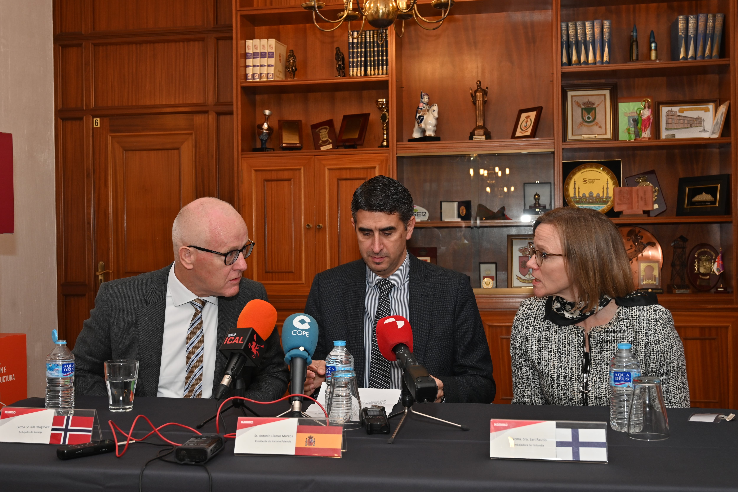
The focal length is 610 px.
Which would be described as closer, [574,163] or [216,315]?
[216,315]

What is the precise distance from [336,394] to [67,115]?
13.7ft

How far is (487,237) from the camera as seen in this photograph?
401 cm

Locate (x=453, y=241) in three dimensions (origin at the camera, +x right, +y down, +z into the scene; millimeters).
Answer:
(562, -32, 4051)

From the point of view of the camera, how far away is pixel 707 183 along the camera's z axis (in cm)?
380

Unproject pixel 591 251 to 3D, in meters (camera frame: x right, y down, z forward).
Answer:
(0.70, 0.02, 1.92)

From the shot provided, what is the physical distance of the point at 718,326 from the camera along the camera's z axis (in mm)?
3594

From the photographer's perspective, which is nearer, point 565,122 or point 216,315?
point 216,315

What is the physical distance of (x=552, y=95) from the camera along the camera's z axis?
156 inches

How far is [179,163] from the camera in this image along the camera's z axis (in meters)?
4.60

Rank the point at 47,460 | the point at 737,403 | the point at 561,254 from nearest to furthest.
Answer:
the point at 47,460 < the point at 561,254 < the point at 737,403

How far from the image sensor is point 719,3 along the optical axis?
12.5 ft

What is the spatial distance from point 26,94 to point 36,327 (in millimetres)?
1703

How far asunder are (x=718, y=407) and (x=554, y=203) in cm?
154

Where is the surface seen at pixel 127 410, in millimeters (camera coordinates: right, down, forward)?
(-636, 433, 1597)

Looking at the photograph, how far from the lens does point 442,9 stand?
9.01ft

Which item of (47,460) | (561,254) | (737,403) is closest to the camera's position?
(47,460)

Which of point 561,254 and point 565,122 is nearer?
point 561,254

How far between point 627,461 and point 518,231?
2855 millimetres

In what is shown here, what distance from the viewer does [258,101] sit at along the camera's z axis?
4344 millimetres

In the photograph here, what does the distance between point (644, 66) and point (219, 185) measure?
300 cm

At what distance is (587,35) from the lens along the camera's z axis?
379cm

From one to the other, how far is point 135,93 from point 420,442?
4131 millimetres
